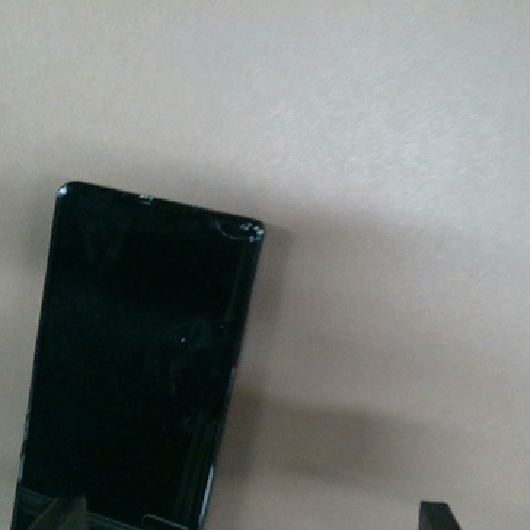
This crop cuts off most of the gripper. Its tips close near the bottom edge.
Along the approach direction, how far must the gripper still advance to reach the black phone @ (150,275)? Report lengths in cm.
3.1 cm

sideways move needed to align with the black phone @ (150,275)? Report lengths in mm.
left by 37 mm

